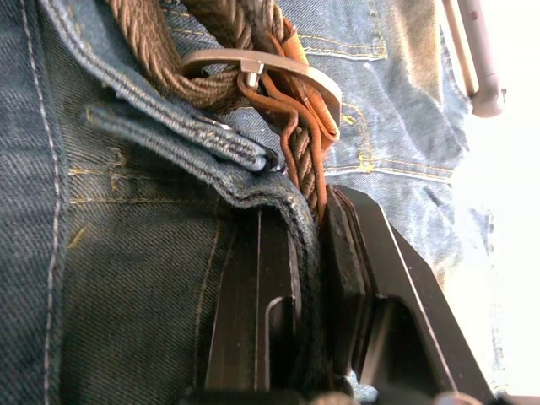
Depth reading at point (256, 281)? 6.1 cm
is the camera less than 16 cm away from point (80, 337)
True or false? true
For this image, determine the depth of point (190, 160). 7.5 cm
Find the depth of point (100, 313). 7.6 cm
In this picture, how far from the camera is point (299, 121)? 8.1 cm
